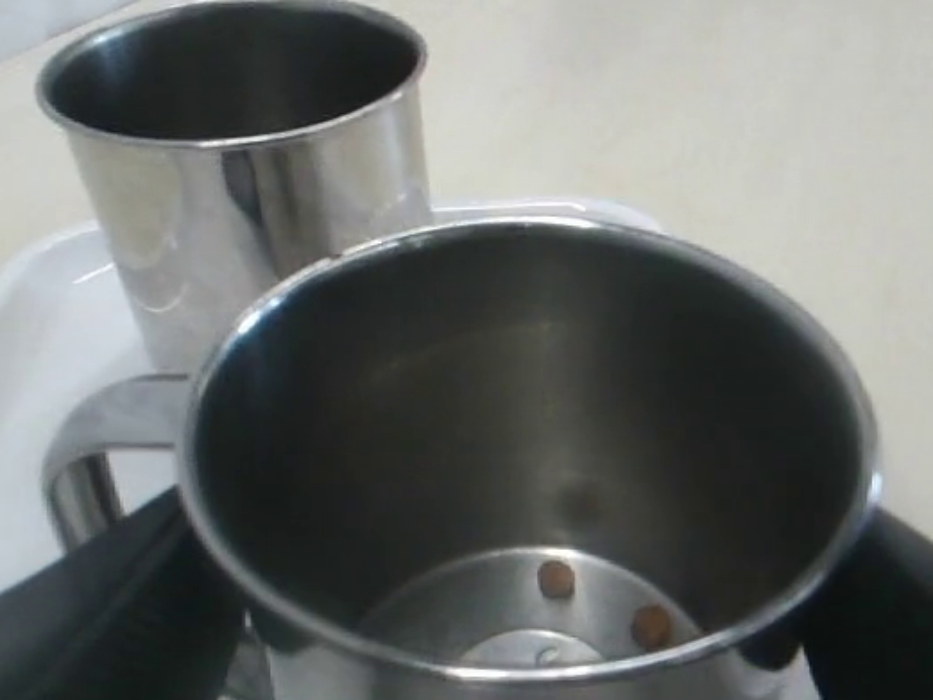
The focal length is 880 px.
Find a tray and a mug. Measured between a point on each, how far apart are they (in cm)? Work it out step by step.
Tray: at (51, 326), depth ≈ 25.1 cm
Mug: at (282, 151), depth ≈ 17.2 cm
Offset across the image ≈ 9.3 cm
Depth offset = 25.1 - 17.2 = 7.9 cm
Distance = √(offset across the image² + depth offset²) = √(9.3² + 7.9²) = 12.2 cm
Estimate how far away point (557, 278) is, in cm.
14.4
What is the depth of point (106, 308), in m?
0.26
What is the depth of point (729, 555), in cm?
14.2
